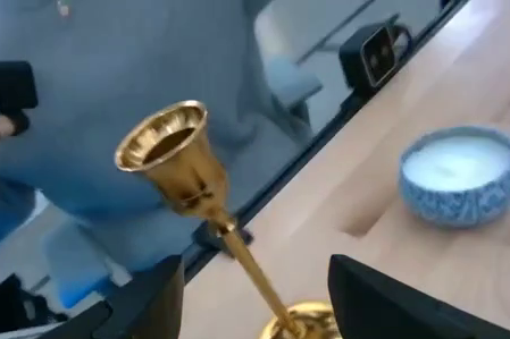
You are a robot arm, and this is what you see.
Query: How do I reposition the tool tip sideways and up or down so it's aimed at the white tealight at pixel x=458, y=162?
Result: 133 millimeters to the right; 3 millimeters up
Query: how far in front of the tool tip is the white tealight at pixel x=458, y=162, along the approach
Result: 119 millimeters
